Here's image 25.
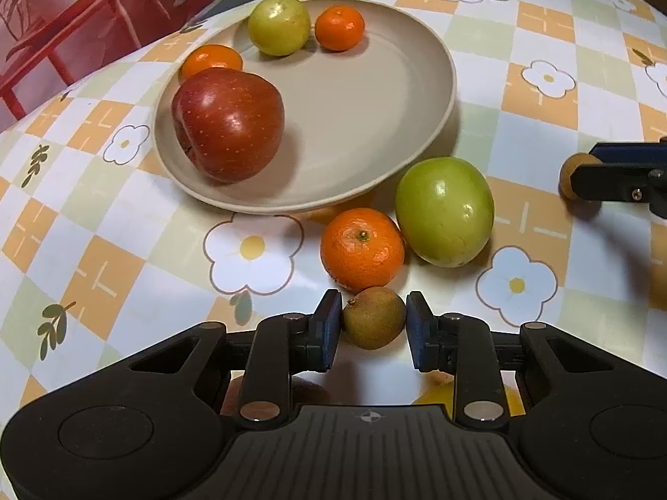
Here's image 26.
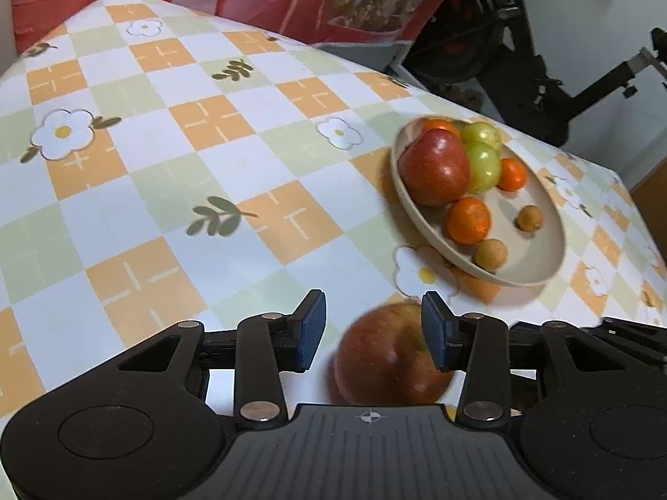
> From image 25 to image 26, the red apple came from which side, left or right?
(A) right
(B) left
(B) left
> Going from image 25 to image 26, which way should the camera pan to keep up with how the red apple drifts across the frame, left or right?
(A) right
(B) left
(A) right
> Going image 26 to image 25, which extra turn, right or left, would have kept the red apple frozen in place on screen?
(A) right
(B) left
(B) left
